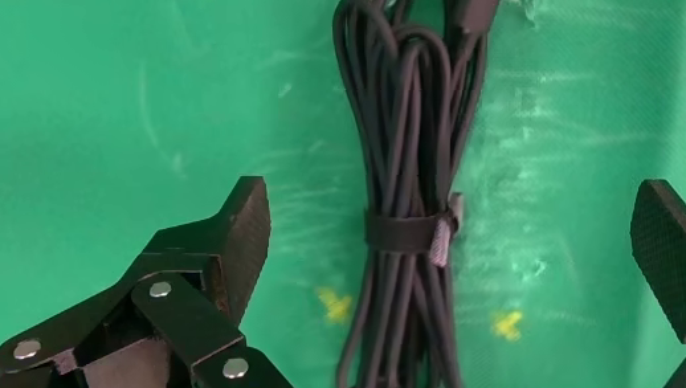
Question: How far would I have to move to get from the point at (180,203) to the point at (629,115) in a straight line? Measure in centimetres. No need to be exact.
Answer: 18 centimetres.

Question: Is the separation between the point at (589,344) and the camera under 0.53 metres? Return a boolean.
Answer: True

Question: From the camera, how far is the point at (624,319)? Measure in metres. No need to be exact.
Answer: 0.22 metres.

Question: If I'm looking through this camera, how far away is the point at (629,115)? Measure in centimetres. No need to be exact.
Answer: 20 centimetres.

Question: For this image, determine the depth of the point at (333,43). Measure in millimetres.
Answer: 200 millimetres.

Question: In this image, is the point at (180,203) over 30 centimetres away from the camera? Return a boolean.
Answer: False

